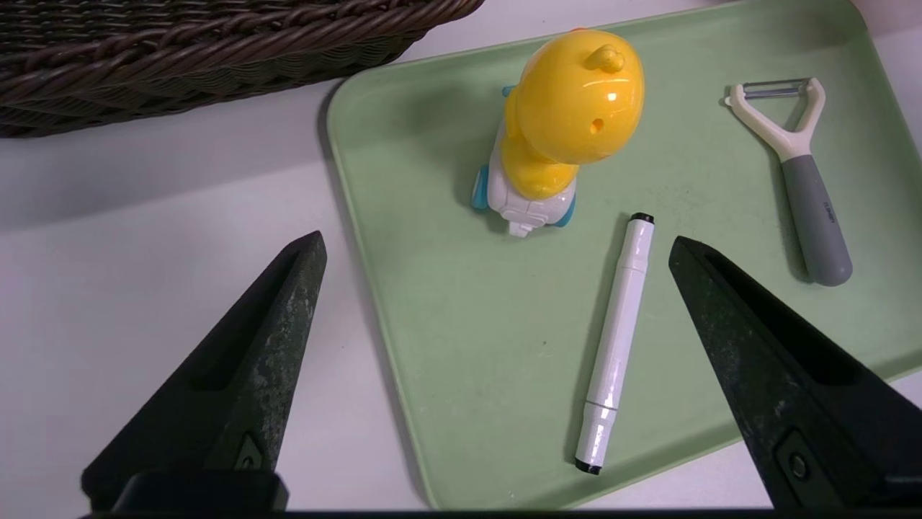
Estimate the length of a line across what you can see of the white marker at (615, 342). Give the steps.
Actual size ≈ 15.2 cm
Edge pixels: (586, 471), (645, 214)
Size in pixels = √((645 − 586)² + (471 − 214)²) = 264 px
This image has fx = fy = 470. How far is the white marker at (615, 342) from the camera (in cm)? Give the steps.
Depth = focal length × actual size ÷ size in pixels = 470 × 15.2 ÷ 264 = 27.1 cm
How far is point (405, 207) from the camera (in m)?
0.275
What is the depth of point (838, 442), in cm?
6.7
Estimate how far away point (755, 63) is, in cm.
32.7
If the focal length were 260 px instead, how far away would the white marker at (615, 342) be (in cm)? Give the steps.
Depth = focal length × actual size ÷ size in pixels = 260 × 15.2 ÷ 264 = 15.0 cm
